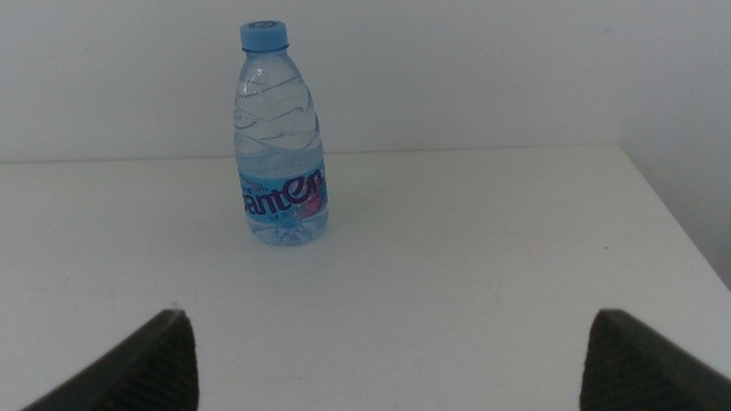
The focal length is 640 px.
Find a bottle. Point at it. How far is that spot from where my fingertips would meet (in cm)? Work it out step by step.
Where the fingertips would meet: pixel (391, 356), depth ≈ 11.9 cm
Bottle: pixel (276, 119), depth ≈ 45.4 cm
Ahead = object depth - fingertip depth = 45.4 - 11.9 = 33.5 cm
Right of the fingertips ≈ -6.3 cm
Down from the fingertips ≈ -7.9 cm
Distance = √(ahead² + right² + down²) = √(33.5² + (-6.3)² + (-7.9)²) = 35.0 cm
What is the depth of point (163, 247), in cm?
50.6
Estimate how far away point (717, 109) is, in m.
0.624
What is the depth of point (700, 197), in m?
0.672
